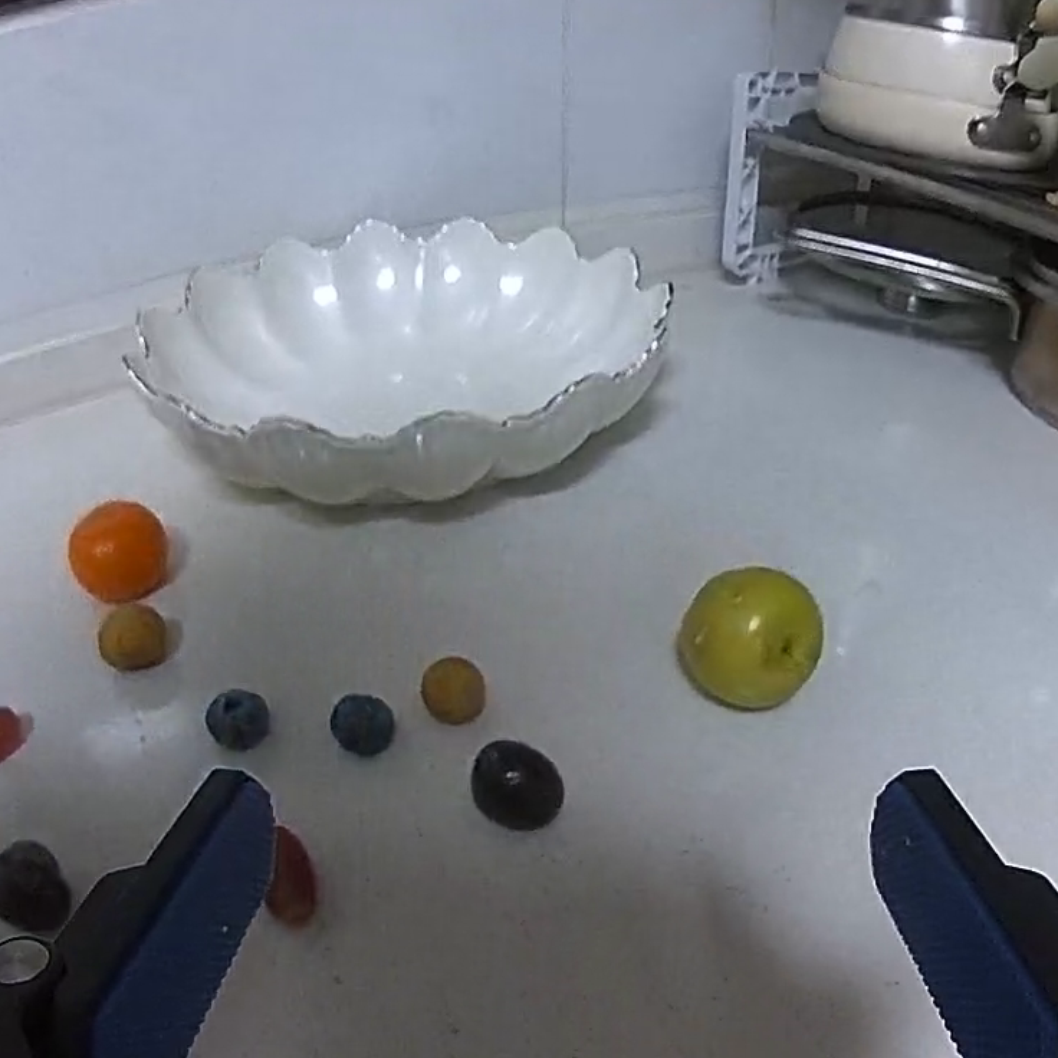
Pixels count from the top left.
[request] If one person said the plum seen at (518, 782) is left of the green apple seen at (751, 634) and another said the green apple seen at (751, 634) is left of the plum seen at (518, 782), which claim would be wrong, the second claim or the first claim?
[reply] the second claim
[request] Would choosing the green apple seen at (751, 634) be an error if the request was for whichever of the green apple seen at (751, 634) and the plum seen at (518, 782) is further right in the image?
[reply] no
